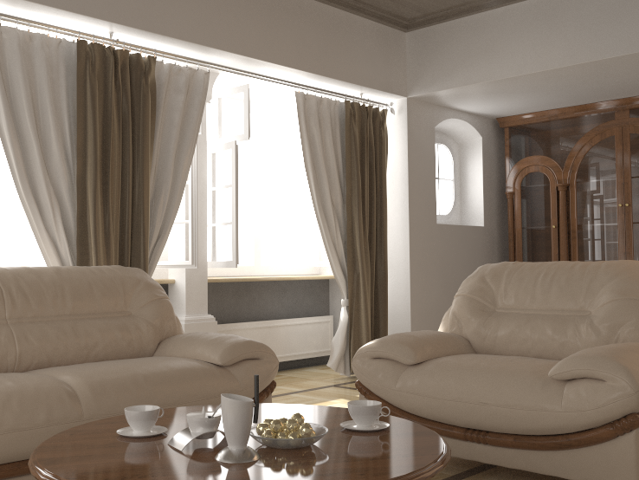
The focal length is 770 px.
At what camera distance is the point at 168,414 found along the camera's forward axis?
256cm

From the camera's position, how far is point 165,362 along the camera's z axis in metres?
3.28

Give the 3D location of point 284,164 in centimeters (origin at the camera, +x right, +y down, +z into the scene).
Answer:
(-31, -68, 683)

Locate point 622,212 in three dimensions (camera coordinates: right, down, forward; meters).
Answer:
(2.60, -0.24, 6.74)

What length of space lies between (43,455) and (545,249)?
19.5ft

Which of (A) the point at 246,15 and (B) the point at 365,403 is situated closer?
(B) the point at 365,403

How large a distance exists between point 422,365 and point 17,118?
8.36 feet

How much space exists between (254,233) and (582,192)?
9.73 feet

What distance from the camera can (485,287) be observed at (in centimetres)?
384

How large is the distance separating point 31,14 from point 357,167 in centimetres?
277

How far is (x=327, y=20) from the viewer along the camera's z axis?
5787mm

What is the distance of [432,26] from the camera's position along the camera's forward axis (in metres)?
6.36

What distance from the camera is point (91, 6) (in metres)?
4.27

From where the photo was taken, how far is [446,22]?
6271 millimetres

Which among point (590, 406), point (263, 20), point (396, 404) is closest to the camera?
point (590, 406)

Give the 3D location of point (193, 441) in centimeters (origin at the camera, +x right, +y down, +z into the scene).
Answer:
(-36, 57, 217)

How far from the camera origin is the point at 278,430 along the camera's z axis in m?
2.10

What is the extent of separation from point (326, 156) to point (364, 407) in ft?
12.8

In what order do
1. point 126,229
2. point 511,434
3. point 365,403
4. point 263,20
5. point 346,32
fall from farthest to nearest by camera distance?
point 346,32, point 263,20, point 126,229, point 511,434, point 365,403

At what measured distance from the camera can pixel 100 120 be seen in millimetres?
4426

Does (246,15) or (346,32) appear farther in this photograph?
(346,32)

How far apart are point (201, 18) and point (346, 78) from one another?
144 centimetres

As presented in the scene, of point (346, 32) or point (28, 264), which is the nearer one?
point (28, 264)
